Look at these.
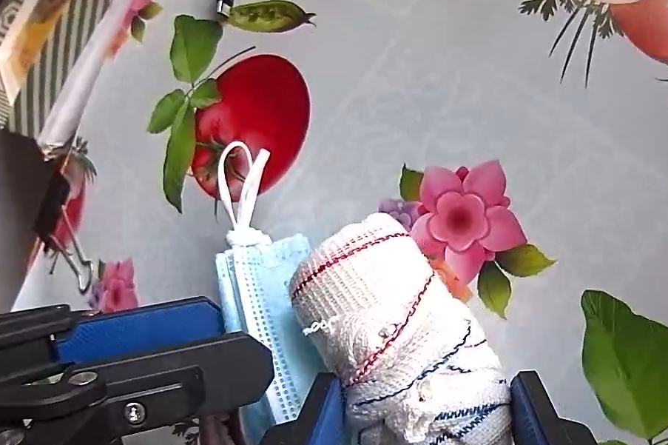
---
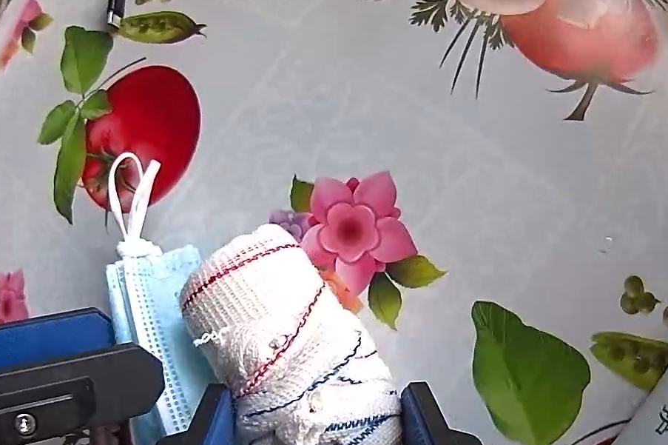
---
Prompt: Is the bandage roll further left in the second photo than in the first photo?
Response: Yes.

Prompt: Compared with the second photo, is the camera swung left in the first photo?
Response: Yes.

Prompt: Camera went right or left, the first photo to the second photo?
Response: Right.

